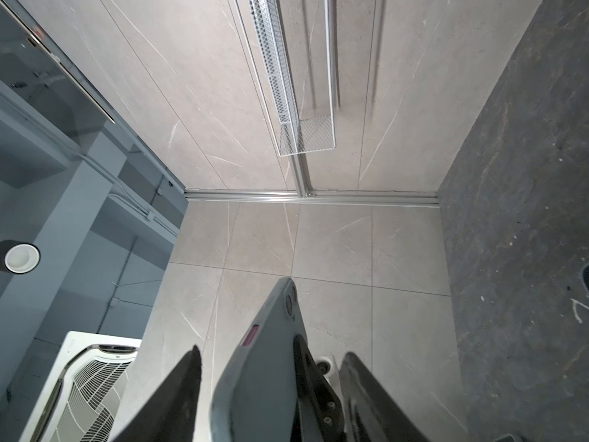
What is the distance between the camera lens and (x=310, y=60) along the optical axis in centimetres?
52.1

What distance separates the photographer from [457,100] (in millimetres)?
560

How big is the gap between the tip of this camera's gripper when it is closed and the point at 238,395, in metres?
0.03

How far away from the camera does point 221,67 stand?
1.787 feet

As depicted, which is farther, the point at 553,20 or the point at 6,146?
the point at 6,146

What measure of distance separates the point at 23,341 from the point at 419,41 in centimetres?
249.0

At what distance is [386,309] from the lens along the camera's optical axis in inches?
29.02

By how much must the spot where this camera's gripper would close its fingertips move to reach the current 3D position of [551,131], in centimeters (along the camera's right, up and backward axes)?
(34.3, 16.1, -26.7)

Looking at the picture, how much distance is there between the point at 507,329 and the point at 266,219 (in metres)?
0.69

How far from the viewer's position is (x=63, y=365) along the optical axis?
1.52 m

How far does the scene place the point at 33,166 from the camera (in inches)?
71.97

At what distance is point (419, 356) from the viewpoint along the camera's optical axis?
2.222ft

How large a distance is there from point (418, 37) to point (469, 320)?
0.53m

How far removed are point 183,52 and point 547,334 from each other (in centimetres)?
76.0

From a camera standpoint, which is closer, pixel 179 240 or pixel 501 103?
pixel 501 103

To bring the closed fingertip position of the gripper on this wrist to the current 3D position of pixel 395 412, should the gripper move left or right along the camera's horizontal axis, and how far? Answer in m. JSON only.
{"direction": "right", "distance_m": 0.036}

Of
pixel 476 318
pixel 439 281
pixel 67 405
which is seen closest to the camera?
pixel 476 318

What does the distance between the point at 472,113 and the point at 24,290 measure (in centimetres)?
244.7

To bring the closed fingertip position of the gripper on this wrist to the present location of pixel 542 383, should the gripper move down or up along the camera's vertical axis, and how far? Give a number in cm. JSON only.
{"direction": "down", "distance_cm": 14.6}

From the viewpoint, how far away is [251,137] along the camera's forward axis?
2.374 ft

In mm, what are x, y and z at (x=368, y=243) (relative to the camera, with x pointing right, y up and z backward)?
(234, -68, -831)

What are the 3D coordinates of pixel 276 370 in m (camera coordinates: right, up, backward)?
(-0.013, -0.091, -0.160)

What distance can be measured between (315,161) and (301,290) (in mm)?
386

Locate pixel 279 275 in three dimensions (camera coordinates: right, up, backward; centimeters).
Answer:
(-5.5, -17.2, -82.9)

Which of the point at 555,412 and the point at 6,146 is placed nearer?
the point at 555,412

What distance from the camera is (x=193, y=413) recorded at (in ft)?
0.27

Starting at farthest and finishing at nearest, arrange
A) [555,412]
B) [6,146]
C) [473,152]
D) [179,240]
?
[6,146]
[179,240]
[473,152]
[555,412]
